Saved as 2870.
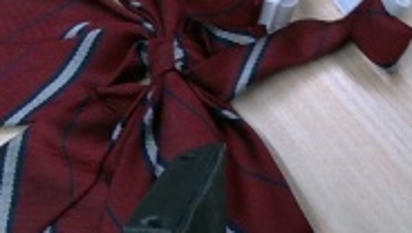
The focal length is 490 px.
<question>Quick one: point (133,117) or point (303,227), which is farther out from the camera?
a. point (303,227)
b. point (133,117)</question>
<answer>b</answer>
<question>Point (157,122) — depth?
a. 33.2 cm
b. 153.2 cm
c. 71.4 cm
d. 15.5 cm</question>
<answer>d</answer>
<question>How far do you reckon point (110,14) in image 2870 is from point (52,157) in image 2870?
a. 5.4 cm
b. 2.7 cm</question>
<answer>a</answer>
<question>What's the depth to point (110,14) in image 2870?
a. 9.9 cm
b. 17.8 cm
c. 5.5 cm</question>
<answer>b</answer>
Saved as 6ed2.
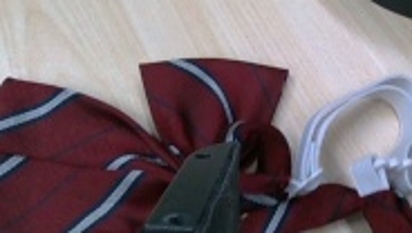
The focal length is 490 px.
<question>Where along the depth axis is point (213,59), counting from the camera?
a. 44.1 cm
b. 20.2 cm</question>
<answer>b</answer>
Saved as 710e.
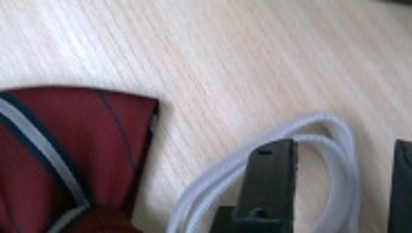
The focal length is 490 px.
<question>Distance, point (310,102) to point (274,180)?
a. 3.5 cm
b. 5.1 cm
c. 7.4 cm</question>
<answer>b</answer>
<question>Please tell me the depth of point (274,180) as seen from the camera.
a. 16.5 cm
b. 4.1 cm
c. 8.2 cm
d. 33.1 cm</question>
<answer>c</answer>
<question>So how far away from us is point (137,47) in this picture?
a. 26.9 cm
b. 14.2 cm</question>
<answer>b</answer>
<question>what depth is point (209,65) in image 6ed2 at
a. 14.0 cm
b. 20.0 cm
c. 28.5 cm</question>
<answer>b</answer>
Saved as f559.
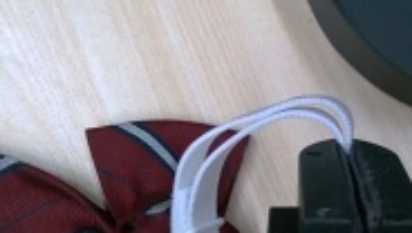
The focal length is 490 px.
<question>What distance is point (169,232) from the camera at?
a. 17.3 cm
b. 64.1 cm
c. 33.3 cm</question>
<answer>a</answer>
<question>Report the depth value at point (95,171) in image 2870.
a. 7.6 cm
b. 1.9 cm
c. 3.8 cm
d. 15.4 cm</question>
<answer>d</answer>
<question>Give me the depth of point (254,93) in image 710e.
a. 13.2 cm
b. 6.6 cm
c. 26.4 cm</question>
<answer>a</answer>
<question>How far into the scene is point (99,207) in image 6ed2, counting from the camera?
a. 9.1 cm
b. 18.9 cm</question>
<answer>b</answer>
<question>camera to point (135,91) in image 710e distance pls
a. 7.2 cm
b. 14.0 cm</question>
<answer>b</answer>
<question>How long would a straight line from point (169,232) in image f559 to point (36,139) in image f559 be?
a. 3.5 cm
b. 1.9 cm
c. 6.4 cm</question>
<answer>c</answer>
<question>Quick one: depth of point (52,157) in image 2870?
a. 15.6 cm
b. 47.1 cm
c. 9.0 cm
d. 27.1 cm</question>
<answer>a</answer>
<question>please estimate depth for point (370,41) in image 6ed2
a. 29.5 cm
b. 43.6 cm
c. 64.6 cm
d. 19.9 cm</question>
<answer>d</answer>
